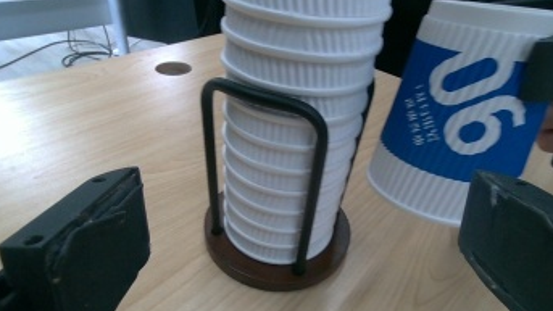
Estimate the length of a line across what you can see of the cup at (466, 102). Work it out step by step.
Physical span ≈ 6.2 cm
Endpoints: (401, 78), (539, 129)
Span in the image = √((539 − 401)² + (129 − 78)²) = 147 px
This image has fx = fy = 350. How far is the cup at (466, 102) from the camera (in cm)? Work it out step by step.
Distance from the camera = focal length × physical span / span in the image = 350 × 6.2 / 147 = 14.8 cm
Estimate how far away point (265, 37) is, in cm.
14.4
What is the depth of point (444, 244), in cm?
27.3
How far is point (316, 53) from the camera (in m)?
0.142
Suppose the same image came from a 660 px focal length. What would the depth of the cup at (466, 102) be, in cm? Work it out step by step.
Distance from the camera = focal length × physical span / span in the image = 660 × 6.2 / 147 = 27.8 cm
